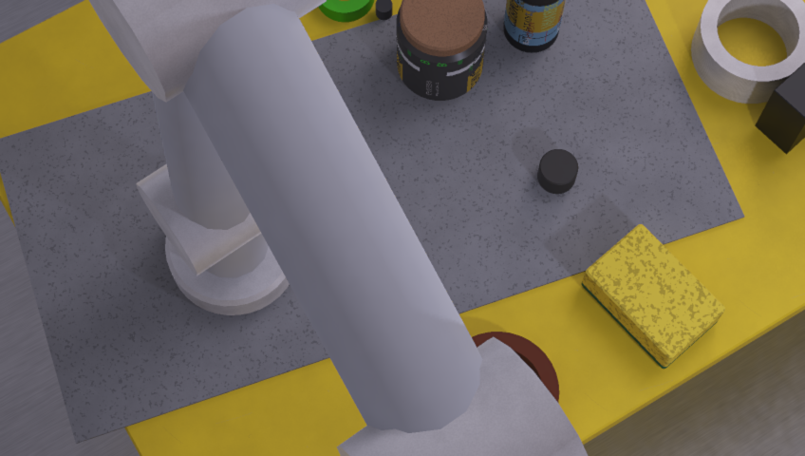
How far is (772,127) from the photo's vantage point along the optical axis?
1364 mm

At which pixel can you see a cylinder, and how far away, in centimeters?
(557, 171), 134.4 centimeters

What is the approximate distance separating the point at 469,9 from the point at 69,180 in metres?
0.398

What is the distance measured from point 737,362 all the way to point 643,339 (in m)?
0.931

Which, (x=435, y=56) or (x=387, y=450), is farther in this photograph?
(x=435, y=56)

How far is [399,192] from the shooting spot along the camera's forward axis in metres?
1.363

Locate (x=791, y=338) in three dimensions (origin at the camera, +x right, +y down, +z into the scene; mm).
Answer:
(571, 162, 2188)

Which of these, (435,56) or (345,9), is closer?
(435,56)

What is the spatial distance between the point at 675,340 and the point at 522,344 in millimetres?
131

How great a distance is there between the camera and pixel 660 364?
1301 millimetres

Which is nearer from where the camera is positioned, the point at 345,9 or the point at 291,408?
the point at 291,408

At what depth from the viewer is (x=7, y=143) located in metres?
1.380

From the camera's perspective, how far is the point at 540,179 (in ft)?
4.439

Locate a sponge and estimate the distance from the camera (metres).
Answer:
(652, 295), 1.289 metres

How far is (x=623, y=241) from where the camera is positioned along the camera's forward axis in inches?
51.43

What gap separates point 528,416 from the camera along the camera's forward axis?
0.722 meters

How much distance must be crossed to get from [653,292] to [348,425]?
0.288 m

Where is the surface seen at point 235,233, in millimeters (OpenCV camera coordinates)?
(-132, 4, 1182)

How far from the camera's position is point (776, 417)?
214.7 centimetres
